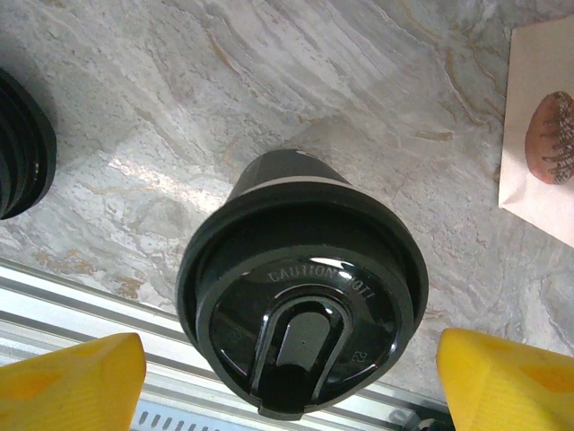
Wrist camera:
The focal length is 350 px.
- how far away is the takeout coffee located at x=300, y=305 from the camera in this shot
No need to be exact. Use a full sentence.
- In this image, the depth of the takeout coffee located at x=300, y=305 is roughly 11 centimeters.
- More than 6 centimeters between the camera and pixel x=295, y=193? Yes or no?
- Yes.
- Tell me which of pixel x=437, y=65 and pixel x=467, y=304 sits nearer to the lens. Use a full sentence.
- In the comparison between pixel x=437, y=65 and pixel x=467, y=304, the closer to the camera is pixel x=437, y=65.
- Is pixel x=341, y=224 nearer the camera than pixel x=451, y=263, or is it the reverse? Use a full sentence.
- Of pixel x=341, y=224 and pixel x=451, y=263, nearest the camera position is pixel x=341, y=224.
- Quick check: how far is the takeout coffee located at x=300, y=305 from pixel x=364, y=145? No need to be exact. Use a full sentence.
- Measured point to point, the takeout coffee located at x=300, y=305 and pixel x=364, y=145 are 14 centimeters apart.
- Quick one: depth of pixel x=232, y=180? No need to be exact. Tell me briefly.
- The range from the camera to pixel x=232, y=180 is 22 centimeters.
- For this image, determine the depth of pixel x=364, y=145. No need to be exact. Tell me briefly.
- By my estimate, pixel x=364, y=145 is 22 centimeters from the camera.
